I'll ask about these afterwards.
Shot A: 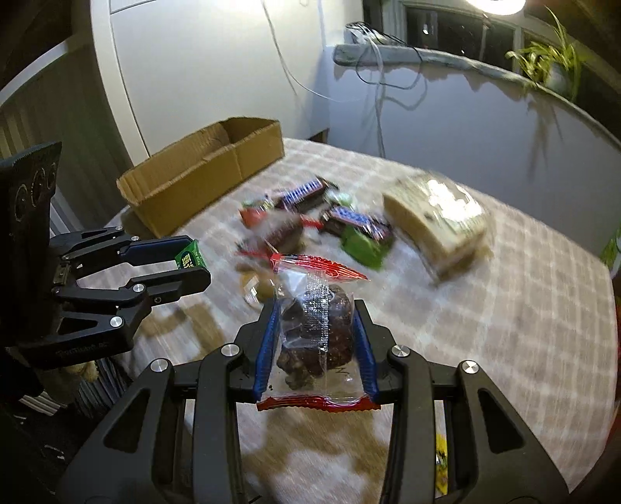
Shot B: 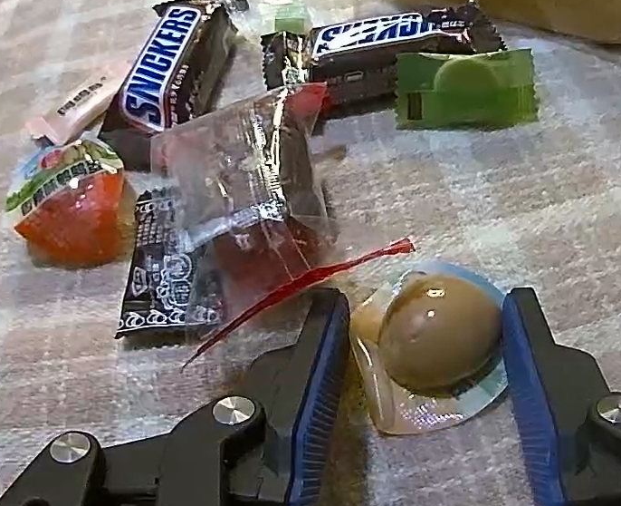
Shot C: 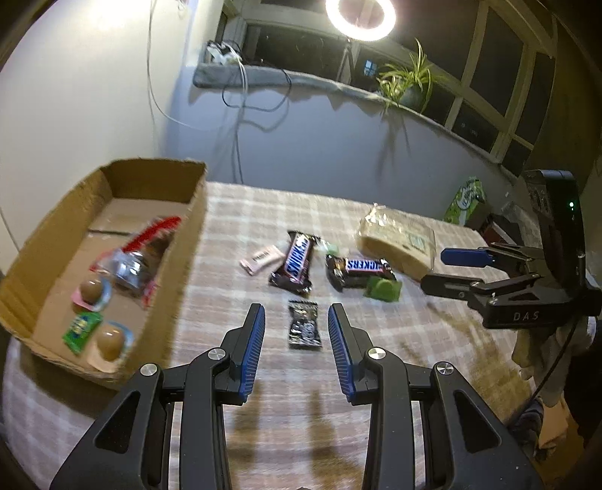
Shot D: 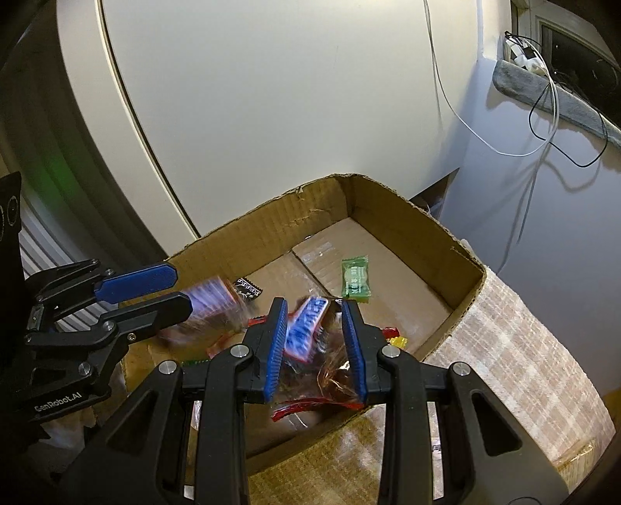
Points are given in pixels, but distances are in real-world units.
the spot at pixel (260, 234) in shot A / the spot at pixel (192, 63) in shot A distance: 43.7 cm
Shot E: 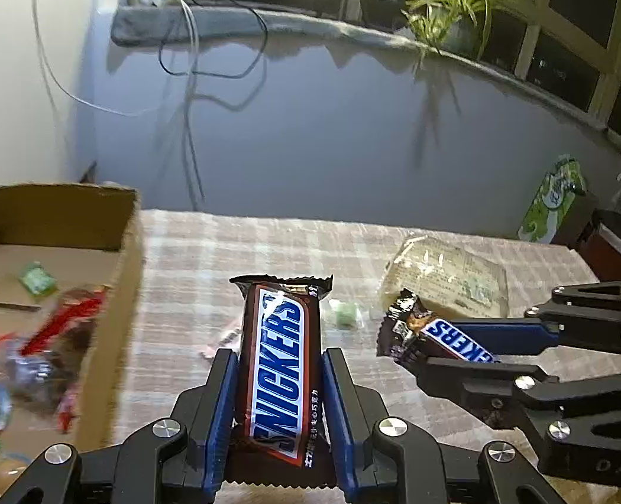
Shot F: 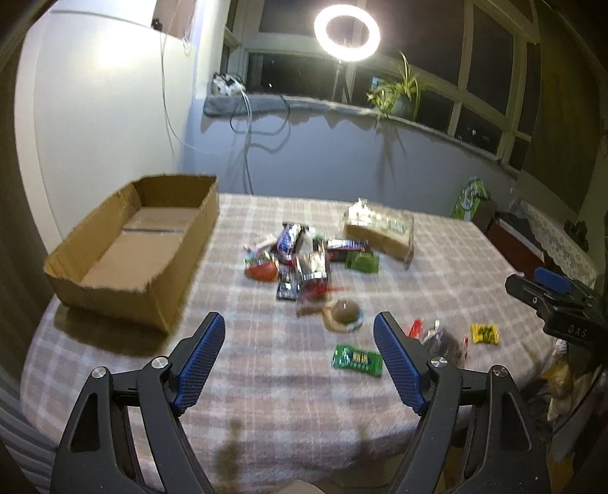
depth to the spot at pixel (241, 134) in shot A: 42.1 cm
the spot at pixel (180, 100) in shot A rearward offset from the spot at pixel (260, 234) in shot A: 15.9 cm
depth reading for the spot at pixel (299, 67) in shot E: 63.4 cm
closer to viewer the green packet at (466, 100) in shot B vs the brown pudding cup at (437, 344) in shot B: The brown pudding cup
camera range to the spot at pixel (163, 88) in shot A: 32.4 cm
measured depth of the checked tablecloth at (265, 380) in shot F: 16.9 cm
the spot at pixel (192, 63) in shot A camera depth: 34.1 cm
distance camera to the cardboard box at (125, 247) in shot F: 26.7 cm
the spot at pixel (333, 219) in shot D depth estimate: 25.6 cm
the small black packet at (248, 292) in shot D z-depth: 21.6 cm
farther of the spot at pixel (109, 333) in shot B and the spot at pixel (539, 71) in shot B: The spot at pixel (539, 71) in shot B
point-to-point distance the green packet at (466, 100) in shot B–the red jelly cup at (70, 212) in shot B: 12.5 cm
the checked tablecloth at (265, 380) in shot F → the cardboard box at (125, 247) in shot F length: 26.6 cm
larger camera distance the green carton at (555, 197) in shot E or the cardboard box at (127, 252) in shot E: The green carton
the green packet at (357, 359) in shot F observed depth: 19.1 cm
